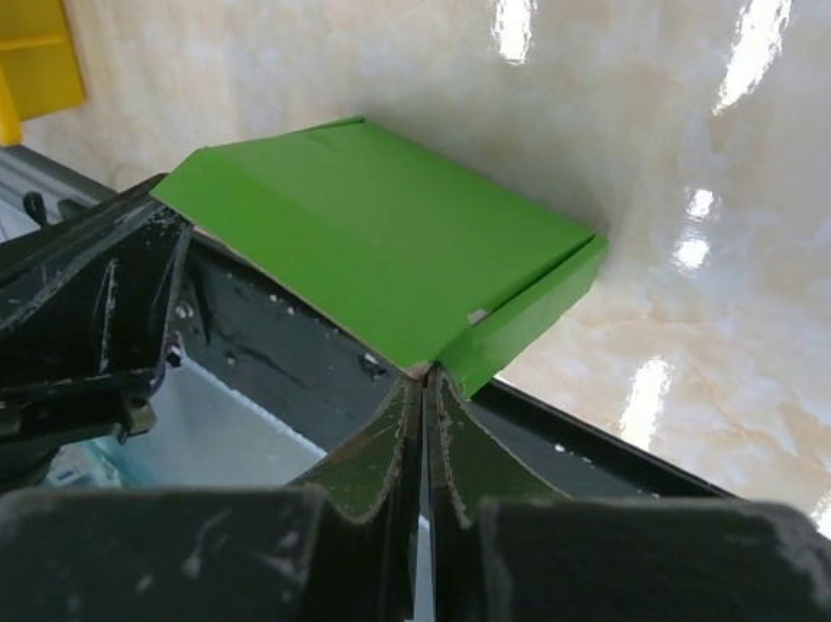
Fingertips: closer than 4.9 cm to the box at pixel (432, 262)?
yes
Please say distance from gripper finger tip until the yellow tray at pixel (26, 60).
The Euclidean distance from the gripper fingertips to the yellow tray at pixel (26, 60) is 36.6 cm.
